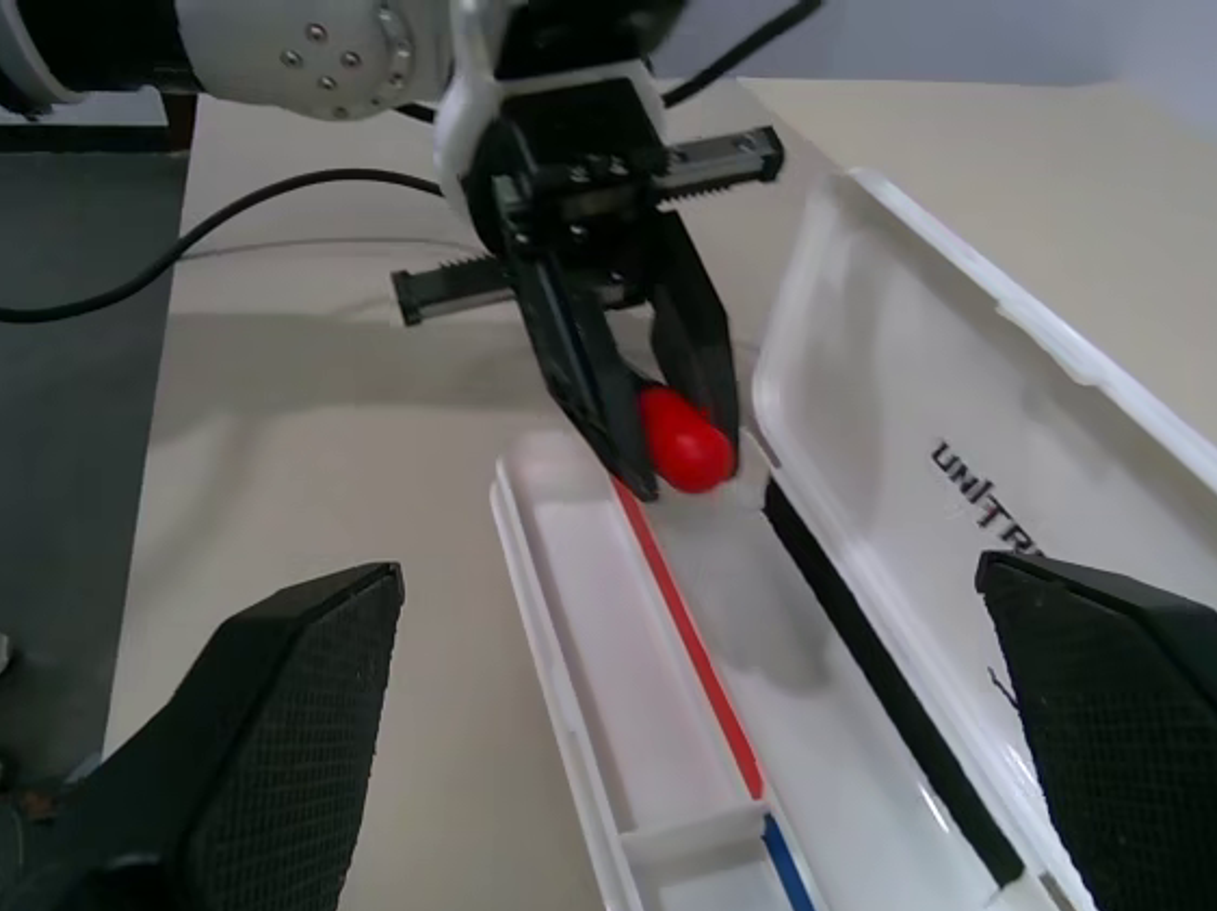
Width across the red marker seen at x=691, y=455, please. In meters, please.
Roughly 0.017 meters
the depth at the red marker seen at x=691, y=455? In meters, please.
Roughly 0.202 meters
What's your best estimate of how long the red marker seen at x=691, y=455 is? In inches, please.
Roughly 1.0 inches
